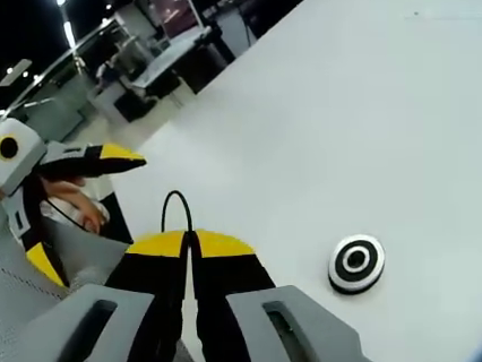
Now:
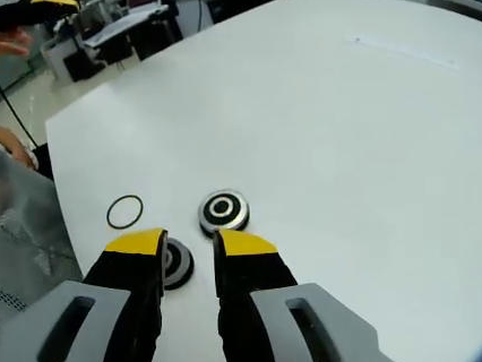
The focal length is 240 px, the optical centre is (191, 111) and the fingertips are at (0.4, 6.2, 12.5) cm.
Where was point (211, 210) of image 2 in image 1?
[344, 265]
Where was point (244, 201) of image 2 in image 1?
[380, 246]
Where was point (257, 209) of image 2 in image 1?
[390, 252]
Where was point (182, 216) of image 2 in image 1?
[309, 272]
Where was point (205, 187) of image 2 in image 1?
[325, 233]
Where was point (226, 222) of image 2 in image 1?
[362, 278]
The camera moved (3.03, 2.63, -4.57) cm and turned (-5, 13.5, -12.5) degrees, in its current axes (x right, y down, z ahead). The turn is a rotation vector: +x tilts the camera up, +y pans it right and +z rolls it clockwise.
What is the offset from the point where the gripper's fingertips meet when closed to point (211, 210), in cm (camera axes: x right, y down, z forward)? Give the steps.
Same point in image 1: (344, 265)
Lens distortion: too large to triangulate
Depth: about 18.0 cm
Right of the camera: about 1.6 cm
Down from the camera: about 8.0 cm
From the fingertips = (right, down, depth) - fingertips = (1.6, 8.0, 18.0) - (0.4, 6.2, 12.5) = (1.2, 1.8, 5.5) cm
Between the fingers? no
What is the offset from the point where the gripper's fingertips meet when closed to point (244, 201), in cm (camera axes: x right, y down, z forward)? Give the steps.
Same point in image 1: (380, 246)
Lens distortion: too large to triangulate
Depth: about 17.8 cm
Right of the camera: about 4.3 cm
Down from the camera: about 7.2 cm
From the fingertips = (right, down, depth) - fingertips = (4.3, 7.2, 17.8) - (0.4, 6.2, 12.5) = (3.9, 1.0, 5.3) cm
Between the fingers? no
